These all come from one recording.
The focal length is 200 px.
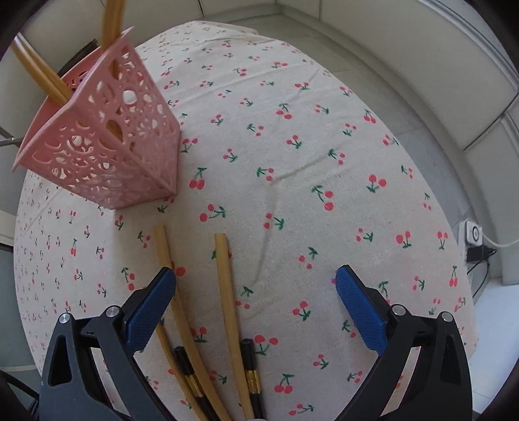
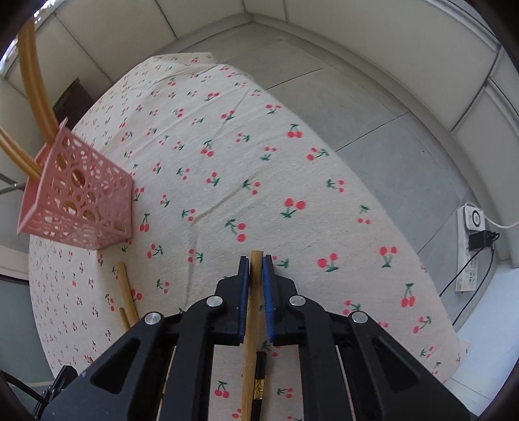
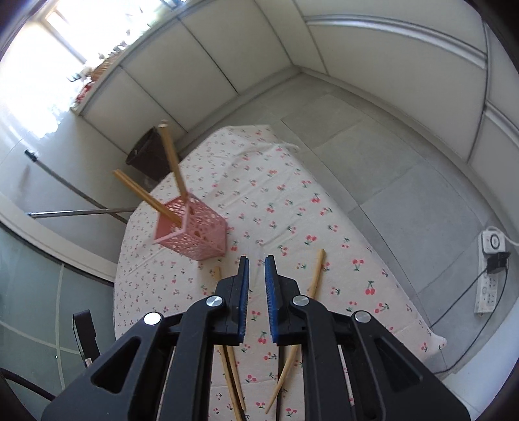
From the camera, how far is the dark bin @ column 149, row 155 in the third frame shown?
35.2 inches.

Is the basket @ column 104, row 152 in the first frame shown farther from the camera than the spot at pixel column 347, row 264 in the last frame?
No.

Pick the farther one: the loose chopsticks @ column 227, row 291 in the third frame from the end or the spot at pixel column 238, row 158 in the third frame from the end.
The spot at pixel column 238, row 158 in the third frame from the end.

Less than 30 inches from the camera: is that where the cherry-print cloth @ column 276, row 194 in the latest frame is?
Yes.

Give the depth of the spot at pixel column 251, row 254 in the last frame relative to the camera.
11.9 inches.

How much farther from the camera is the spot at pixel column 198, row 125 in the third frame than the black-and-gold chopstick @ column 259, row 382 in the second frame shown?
41.1 inches.

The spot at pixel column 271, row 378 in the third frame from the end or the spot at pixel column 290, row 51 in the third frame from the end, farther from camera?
The spot at pixel column 290, row 51 in the third frame from the end.

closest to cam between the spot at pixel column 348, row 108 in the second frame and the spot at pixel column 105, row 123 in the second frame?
The spot at pixel column 105, row 123 in the second frame.

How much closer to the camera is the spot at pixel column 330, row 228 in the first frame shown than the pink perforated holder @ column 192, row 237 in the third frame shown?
6.0 inches.

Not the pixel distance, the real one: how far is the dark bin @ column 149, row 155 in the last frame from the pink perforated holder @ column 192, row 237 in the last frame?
33.1 inches.

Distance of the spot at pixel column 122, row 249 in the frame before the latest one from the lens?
6.1 inches.

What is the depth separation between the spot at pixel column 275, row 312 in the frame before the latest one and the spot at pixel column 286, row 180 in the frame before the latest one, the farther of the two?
2.6 inches.

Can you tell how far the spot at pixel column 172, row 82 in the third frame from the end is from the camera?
6.6 inches.

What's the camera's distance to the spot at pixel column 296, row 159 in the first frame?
5.2 inches.

